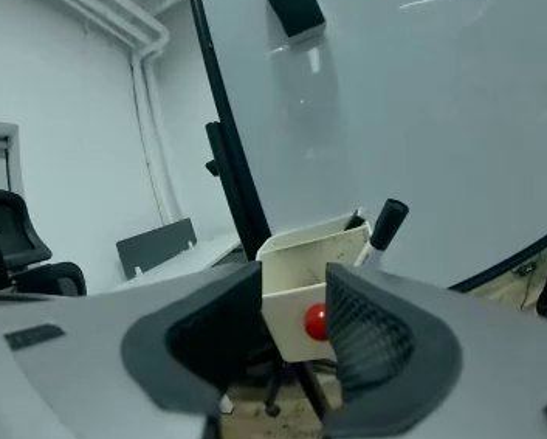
Input: What distance is the marker at 385,221 from the camera at (centimeters)? A rough figure will do.
Output: Roughly 17 cm.
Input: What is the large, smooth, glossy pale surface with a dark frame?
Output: A whiteboard
Input: Depth-wise, which is further back, the spot at pixel 237,157 or the spot at pixel 392,135?
Output: The spot at pixel 237,157.
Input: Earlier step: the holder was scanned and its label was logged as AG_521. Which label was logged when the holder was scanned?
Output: The label logged for the holder was AG_521.
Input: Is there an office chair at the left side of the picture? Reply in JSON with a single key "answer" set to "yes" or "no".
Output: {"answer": "yes"}
Input: What's the 3D distance the spot at pixel 271,38 to the spot at pixel 237,157 (centimeters)? A rough figure will do.
Output: Roughly 17 cm.
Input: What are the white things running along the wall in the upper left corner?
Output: They are white pipes.
Input: Guess how far the spot at pixel 341,25 is from the lens. I need it in centimeters. A rough figure will do.
Output: Roughly 22 cm.
